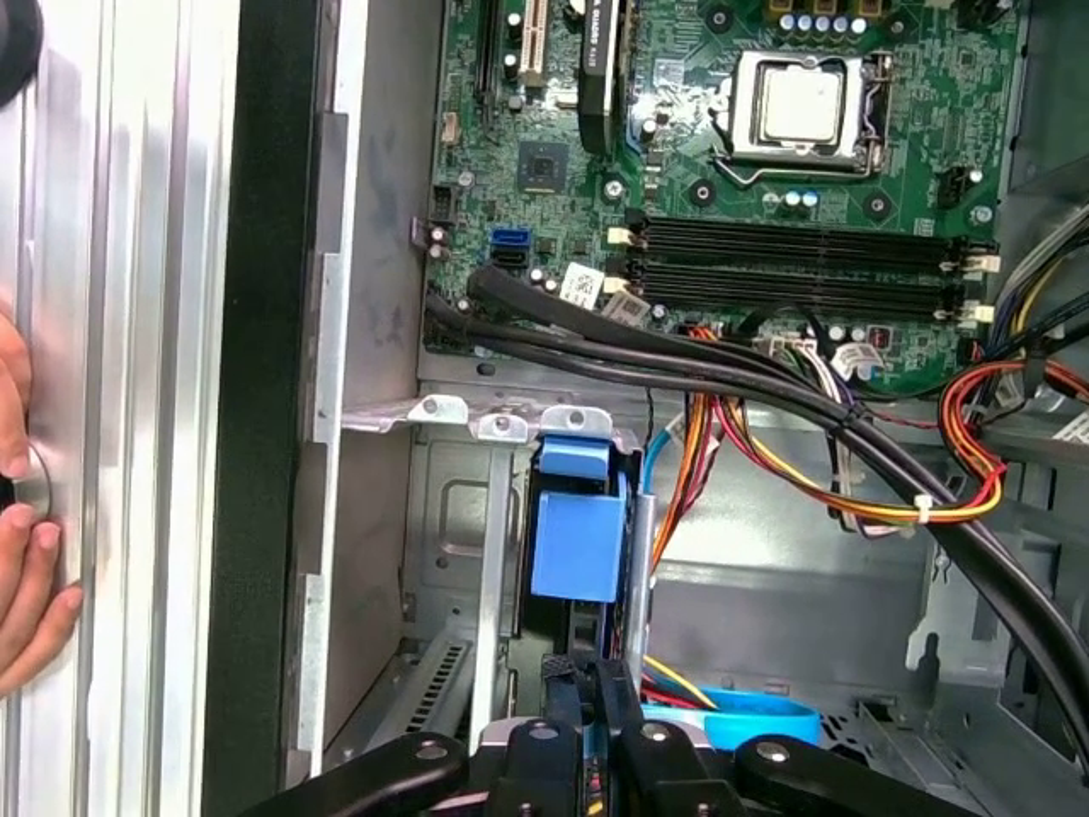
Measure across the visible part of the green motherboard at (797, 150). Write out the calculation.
Actual span ≈ 24.7 cm
Edges: (436, 150), (1004, 150)
Span in the image = 1004 - 436 = 568 px
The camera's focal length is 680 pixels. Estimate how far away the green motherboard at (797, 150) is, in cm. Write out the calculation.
Distance = focal length * actual span / span in the image = 680 * 24.7 / 568 = 29.6 cm
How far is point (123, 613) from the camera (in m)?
0.349
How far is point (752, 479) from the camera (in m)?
0.318
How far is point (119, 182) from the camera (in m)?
0.335
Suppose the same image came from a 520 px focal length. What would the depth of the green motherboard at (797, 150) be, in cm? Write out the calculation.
Distance = focal length * actual span / span in the image = 520 * 24.7 / 568 = 22.6 cm
